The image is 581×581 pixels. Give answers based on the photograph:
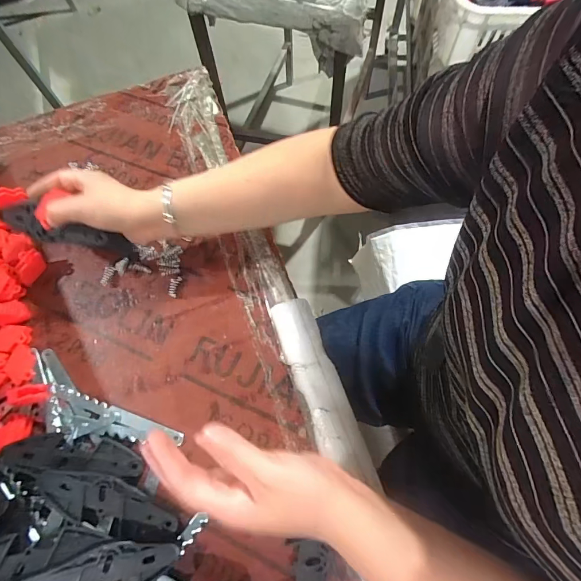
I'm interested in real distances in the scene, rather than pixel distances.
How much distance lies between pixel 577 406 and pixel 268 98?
133.3cm

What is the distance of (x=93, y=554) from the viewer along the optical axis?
30.1 cm

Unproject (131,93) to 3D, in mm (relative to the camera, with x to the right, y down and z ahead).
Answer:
(-238, -295, 529)

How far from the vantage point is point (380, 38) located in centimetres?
136.9

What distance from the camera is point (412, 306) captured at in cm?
52.3

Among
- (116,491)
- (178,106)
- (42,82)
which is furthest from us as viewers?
(42,82)

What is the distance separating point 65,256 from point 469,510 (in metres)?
0.617

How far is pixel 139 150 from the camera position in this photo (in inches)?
19.48

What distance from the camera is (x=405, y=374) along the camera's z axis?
1.712ft

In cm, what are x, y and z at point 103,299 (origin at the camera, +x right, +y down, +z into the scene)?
(-21.8, 1.0, 42.0)

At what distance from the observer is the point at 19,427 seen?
0.362 metres

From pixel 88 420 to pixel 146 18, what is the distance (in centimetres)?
191.2

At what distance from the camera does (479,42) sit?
65.0 cm

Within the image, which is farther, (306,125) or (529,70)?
(306,125)

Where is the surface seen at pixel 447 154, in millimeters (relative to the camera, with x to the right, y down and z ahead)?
(108, -94, 249)

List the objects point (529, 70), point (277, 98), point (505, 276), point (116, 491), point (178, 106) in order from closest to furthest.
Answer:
point (529, 70) → point (505, 276) → point (116, 491) → point (178, 106) → point (277, 98)

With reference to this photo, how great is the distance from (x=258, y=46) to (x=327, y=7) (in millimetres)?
737

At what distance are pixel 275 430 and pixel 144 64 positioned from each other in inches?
73.72

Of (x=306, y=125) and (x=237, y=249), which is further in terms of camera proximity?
(x=306, y=125)

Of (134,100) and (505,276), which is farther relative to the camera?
(134,100)

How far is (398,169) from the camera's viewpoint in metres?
0.284

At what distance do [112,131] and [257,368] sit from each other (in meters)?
0.401

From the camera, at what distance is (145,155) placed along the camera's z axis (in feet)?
1.613
